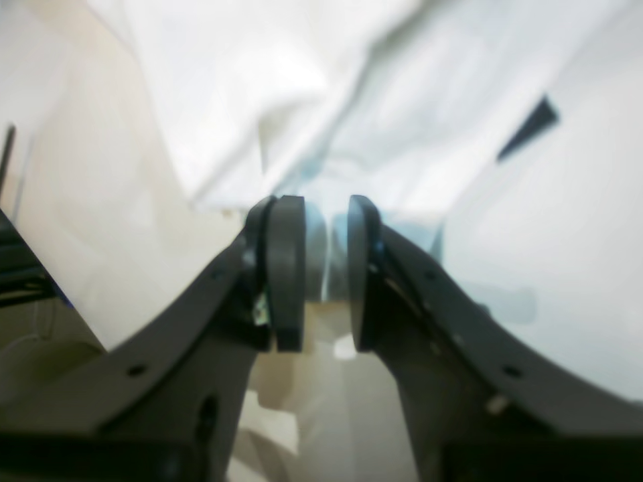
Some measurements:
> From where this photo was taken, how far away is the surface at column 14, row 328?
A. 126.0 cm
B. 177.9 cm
A
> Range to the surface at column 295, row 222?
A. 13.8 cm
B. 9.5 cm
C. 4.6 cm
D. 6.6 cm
B
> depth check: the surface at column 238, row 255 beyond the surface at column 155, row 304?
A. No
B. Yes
A
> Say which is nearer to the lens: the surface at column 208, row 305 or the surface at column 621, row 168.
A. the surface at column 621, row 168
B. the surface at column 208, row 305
B
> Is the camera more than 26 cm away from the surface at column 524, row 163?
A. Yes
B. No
B
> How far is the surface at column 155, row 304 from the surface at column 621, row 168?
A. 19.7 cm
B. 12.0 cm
A
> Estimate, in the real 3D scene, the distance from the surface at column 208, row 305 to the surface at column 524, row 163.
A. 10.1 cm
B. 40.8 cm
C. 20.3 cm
A
